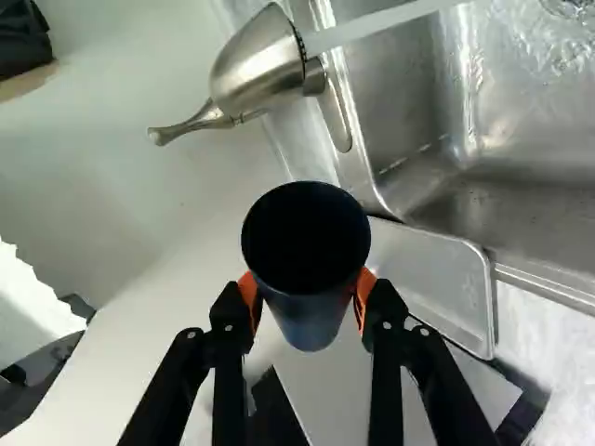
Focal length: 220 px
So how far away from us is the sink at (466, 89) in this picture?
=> 38 cm
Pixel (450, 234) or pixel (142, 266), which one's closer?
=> Pixel (450, 234)
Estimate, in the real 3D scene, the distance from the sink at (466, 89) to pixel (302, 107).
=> 29 cm
